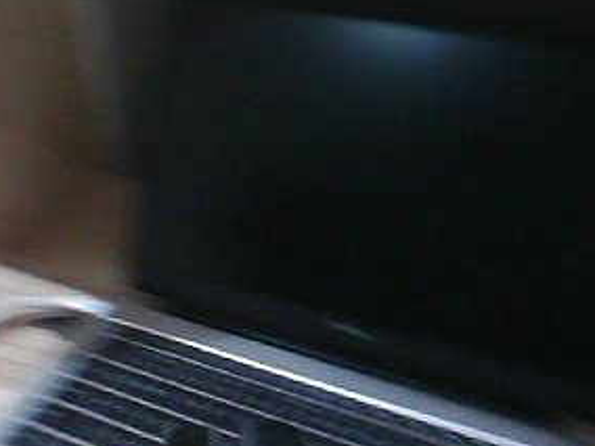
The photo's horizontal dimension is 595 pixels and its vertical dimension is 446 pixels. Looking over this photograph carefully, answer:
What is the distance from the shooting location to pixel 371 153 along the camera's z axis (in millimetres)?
538

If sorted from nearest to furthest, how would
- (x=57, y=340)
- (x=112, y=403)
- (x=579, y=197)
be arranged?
(x=579, y=197)
(x=112, y=403)
(x=57, y=340)

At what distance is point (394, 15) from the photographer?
52.8 cm

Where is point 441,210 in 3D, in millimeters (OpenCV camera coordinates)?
(72, -6, 527)

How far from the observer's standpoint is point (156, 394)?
0.55m

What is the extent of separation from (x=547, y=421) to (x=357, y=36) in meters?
0.21

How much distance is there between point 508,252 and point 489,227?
0.60 inches

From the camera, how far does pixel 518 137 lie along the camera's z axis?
1.650 ft

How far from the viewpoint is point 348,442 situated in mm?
513

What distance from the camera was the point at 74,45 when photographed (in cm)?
71.9

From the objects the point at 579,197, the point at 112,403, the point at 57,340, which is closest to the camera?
the point at 579,197

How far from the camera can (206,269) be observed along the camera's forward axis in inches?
23.72

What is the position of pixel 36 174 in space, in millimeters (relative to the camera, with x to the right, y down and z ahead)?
(-182, -34, 713)

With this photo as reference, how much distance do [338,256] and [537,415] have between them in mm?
129

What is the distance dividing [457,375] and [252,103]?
18.2 centimetres

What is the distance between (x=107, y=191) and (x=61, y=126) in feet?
0.21

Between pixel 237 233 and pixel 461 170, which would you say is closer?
pixel 461 170

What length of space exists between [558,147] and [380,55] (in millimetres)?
99

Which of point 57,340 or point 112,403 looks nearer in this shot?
point 112,403

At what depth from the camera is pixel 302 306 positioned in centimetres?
57.7

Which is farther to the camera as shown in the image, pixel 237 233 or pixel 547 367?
pixel 237 233

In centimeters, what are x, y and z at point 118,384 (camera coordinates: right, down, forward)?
(-9.8, 8.9, 56.1)

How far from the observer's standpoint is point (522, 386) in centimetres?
52.4
